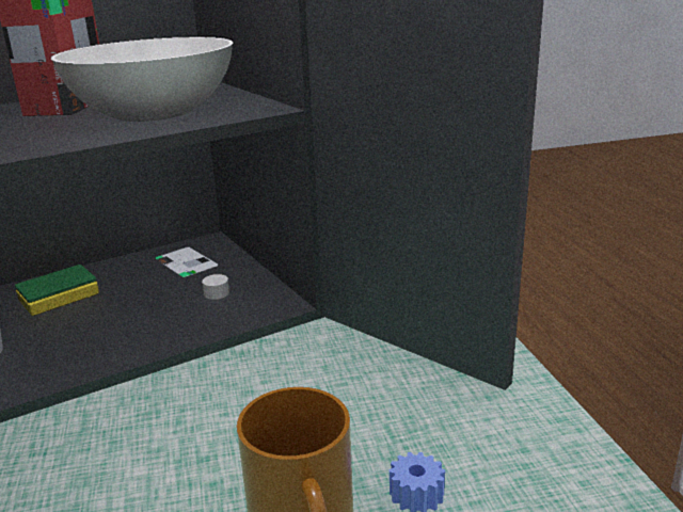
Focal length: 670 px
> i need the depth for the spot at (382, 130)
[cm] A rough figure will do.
64 centimetres
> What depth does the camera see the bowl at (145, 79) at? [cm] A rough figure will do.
62 centimetres
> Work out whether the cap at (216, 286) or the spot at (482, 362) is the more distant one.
the cap at (216, 286)
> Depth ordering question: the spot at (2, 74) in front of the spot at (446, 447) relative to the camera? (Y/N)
N
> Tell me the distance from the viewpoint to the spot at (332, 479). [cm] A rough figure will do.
43 centimetres
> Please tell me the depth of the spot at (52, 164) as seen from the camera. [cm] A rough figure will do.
58 centimetres
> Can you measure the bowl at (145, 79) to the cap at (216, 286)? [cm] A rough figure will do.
28 centimetres
